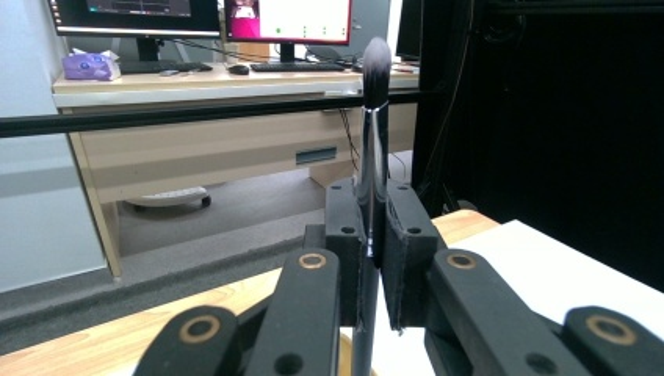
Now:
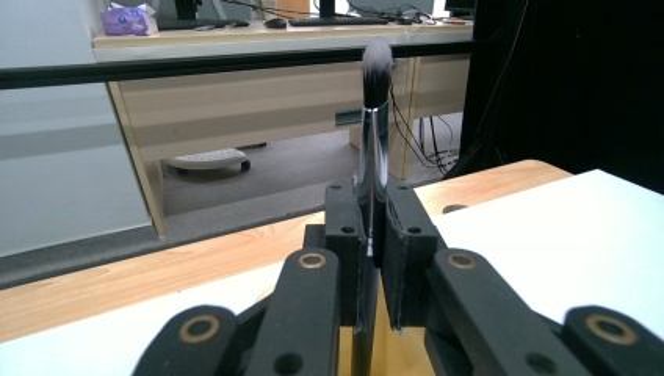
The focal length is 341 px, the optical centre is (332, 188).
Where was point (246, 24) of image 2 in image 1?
[210, 68]
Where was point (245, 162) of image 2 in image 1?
[205, 197]
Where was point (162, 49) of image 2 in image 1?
[125, 94]
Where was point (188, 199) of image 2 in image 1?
[146, 238]
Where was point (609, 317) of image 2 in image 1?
on the gripper
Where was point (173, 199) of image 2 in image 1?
[129, 238]
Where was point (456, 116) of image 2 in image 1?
[407, 154]
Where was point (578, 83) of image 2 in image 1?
[509, 129]
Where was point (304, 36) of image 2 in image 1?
[266, 83]
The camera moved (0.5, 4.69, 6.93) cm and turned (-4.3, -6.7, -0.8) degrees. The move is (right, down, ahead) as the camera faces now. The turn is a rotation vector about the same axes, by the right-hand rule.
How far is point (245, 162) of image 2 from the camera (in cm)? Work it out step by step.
Match in image 1: (205, 197)
Lens distortion: small
Corrected for the turn = (205, 197) rotated by (4.3, 6.7, 0.8) degrees = (249, 170)
Parallax in y = 170 - 162 = 8 px, too small to triangulate
Estimated depth ≈ 189.7 cm
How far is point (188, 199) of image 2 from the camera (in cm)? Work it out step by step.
Match in image 1: (146, 238)
Lens distortion: small
Corrected for the turn = (146, 238) rotated by (4.3, 6.7, 0.8) degrees = (196, 208)
Parallax in y = 208 - 199 = 9 px, too small to triangulate
Estimated depth ≈ 163.8 cm
